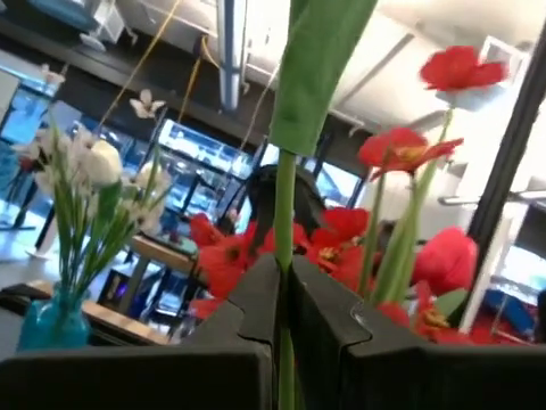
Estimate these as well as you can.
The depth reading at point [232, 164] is 4.63 m.
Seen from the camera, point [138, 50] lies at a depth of 4.57 m.
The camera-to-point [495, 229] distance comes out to 0.68 m.
